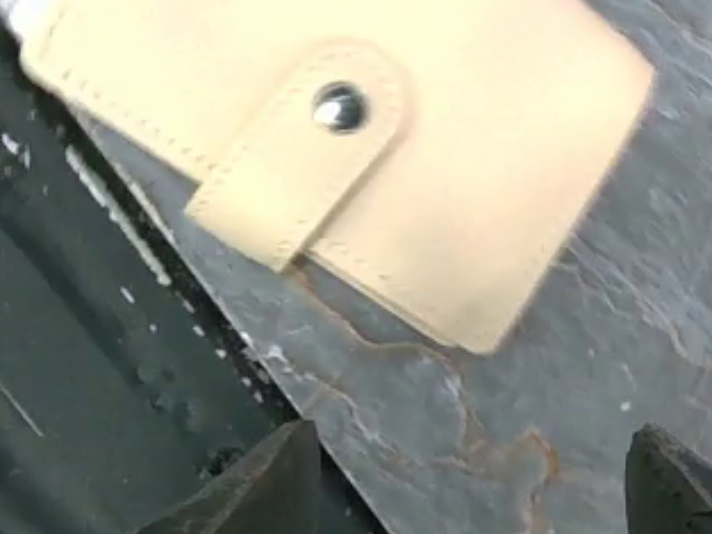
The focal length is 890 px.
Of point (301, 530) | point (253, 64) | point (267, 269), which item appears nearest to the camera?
point (301, 530)

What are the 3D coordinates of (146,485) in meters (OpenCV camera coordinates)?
(-0.043, 0.046, 0.191)

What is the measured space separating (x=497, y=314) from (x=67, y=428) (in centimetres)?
9.0

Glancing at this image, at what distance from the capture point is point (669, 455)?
0.12 metres

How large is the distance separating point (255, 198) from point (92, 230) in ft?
0.12

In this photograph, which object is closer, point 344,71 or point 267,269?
point 344,71

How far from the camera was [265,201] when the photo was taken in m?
0.17

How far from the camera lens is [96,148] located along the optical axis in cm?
18.8

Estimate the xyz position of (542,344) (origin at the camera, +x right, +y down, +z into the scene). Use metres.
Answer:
(0.044, 0.018, 0.205)

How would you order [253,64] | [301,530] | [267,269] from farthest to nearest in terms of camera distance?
[267,269] > [253,64] > [301,530]

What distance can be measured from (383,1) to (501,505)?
11.5 centimetres

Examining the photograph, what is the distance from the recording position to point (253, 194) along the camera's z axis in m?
0.17

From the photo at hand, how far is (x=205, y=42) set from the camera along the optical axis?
173mm

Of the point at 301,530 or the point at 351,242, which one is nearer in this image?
the point at 301,530

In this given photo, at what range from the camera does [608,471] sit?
21.0 centimetres

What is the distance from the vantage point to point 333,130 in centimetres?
17.3

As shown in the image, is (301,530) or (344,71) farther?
(344,71)

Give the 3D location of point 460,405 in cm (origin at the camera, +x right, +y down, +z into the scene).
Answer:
(2.4, 3.2, 20.2)

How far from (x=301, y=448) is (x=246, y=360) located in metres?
0.06

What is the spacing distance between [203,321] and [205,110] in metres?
0.04

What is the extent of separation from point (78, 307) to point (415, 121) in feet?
0.25

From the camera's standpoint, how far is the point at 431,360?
0.20m

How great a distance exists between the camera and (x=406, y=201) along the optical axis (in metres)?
0.18
